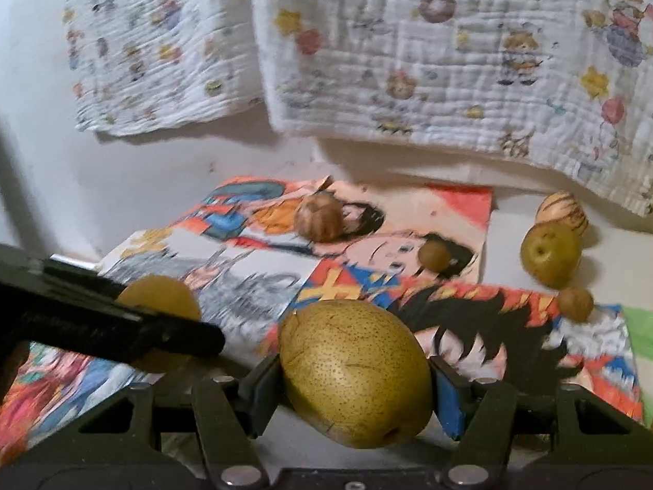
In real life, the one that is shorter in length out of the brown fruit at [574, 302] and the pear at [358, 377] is the brown fruit.
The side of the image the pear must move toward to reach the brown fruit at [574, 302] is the right.
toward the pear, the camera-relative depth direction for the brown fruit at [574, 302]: closer
